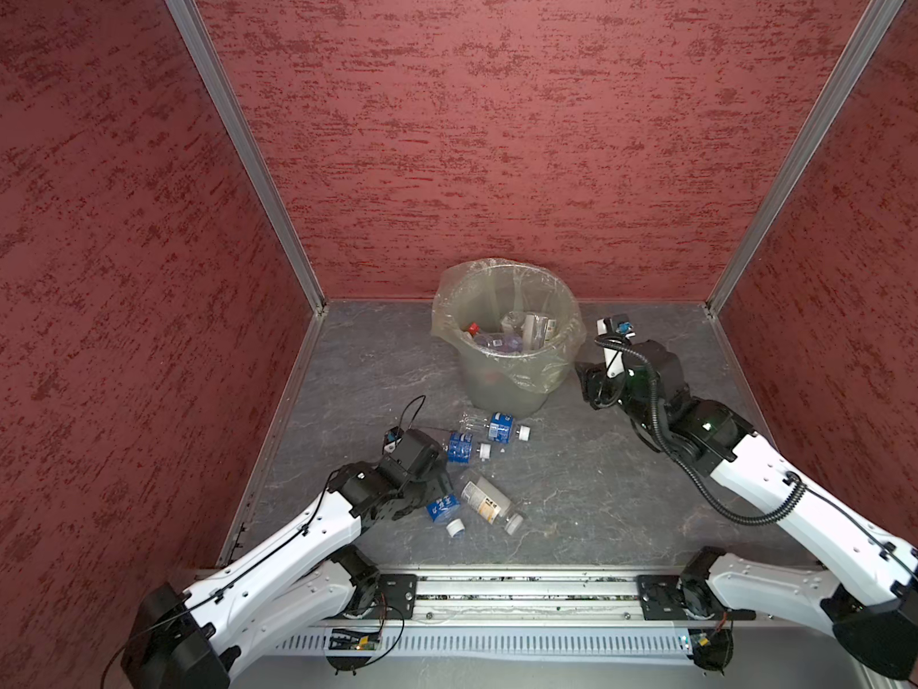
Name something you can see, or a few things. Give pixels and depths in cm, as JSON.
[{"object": "slim clear blue bottle", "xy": [512, 343], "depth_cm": 95.8}, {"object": "green plastic waste bin", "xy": [488, 313], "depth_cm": 100.4}, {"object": "white slotted cable duct", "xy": [333, 642], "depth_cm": 74.4}, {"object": "clear plastic bin liner", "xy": [477, 290], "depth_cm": 93.9}]
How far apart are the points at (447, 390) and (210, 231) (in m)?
0.601
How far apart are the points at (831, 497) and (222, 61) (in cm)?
118.1
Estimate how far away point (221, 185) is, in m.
0.844
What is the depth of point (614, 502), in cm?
87.4
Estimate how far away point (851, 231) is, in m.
0.791
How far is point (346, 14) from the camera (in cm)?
72.6
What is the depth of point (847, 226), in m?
0.804
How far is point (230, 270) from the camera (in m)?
0.881
